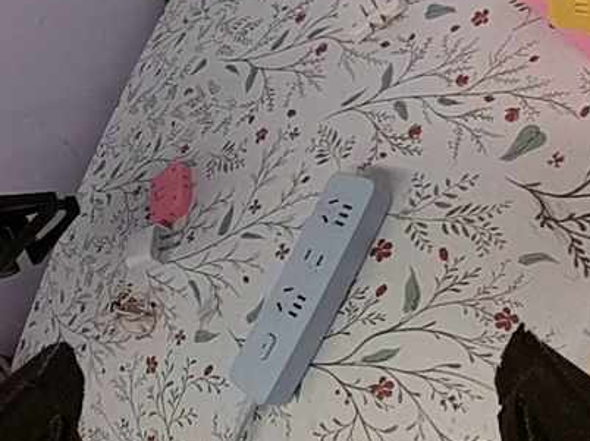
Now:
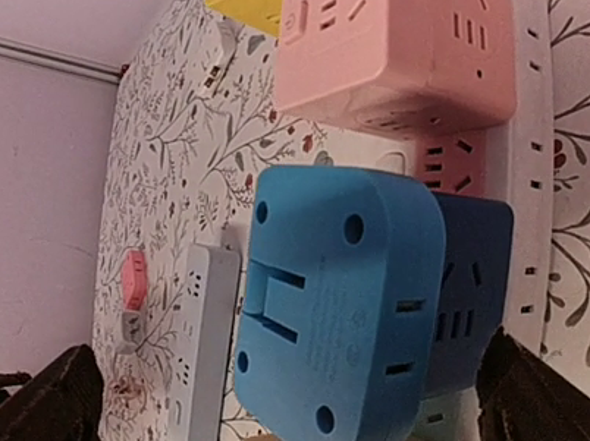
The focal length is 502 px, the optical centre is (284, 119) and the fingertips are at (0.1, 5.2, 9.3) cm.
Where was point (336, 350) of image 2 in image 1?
out of view
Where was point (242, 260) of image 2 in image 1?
[394, 202]
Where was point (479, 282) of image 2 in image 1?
out of view
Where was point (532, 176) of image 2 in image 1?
out of view
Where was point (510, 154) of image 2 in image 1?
out of view
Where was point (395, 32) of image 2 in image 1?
out of view
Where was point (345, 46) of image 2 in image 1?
out of view
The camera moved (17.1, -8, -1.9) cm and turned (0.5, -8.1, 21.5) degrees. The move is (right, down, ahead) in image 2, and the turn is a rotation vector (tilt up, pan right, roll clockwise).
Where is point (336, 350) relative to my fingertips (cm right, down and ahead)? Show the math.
In image 1: out of view, so can't triangulate
Depth by eye ≈ 9.0 cm
Right of the camera ≈ 1.0 cm
Down from the camera ≈ 4.5 cm
Offset = (right, down, depth) - fingertips = (1.0, 4.5, 9.0) - (0.1, 5.2, 9.3) = (0.9, -0.7, -0.3) cm
Between the fingers? yes
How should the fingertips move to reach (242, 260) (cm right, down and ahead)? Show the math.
In image 1: (394, 202)
Lens distortion: small
Corrected for the turn = (394, 202) rotated by (-0.5, 8.1, -21.5) degrees = (495, 148)
Disparity in x = 495 - 242 = 253 px
Pixels from centre = 495 - 284 = 211 px
Depth = (focal length × move right - pixels from centre × move ahead) / disparity = (502 × 17.1 - 211 × (-1.9)) / 253 = (8584.2 - (-400.9)) / 253 = 8985.1 / 253 = 35.5 cm
Right of the camera ≈ -3.1 cm
Down from the camera ≈ 10.3 cm
Offset = (right, down, depth) - fingertips = (-3.1, 10.3, 35.5) - (0.1, 5.2, 9.3) = (-3.2, 5.1, 26.2) cm
Between the fingers? no
